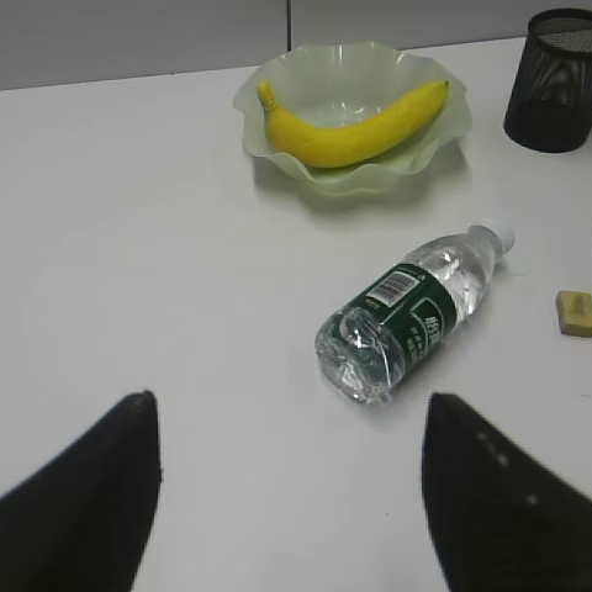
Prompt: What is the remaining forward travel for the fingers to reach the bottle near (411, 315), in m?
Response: ~0.243 m.

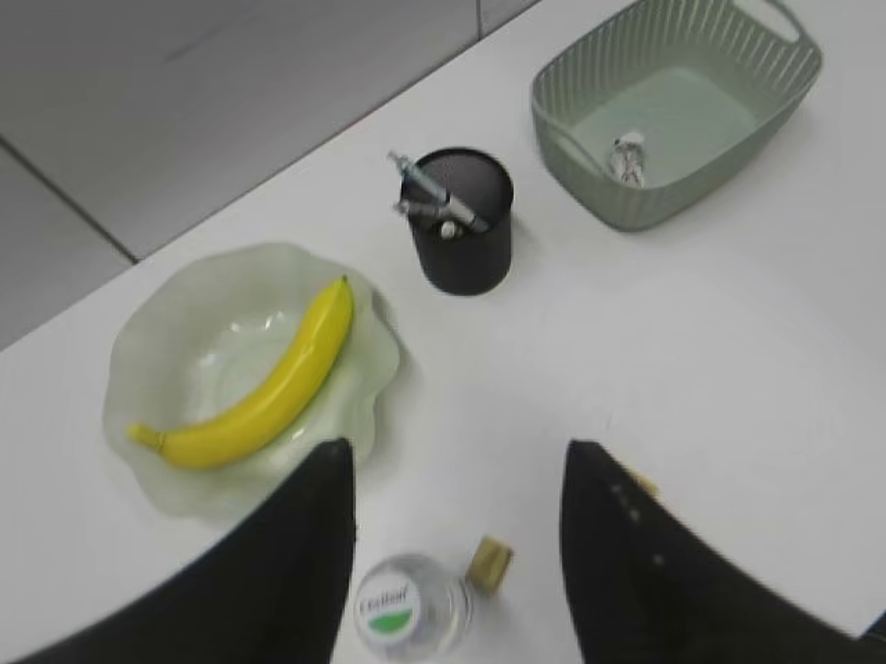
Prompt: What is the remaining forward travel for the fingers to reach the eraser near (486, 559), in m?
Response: ~0.270 m.

